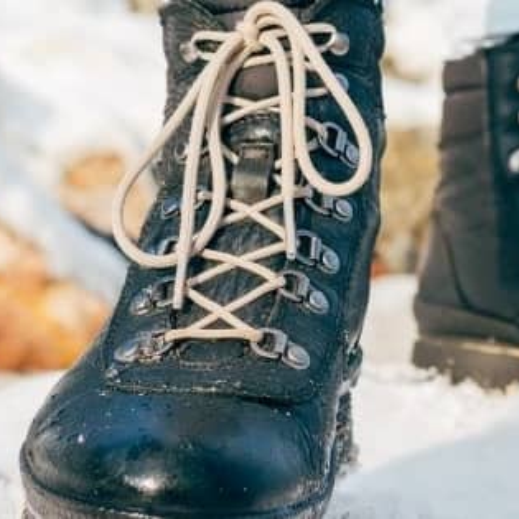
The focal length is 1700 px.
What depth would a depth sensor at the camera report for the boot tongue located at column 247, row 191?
Roughly 74.7 centimeters.
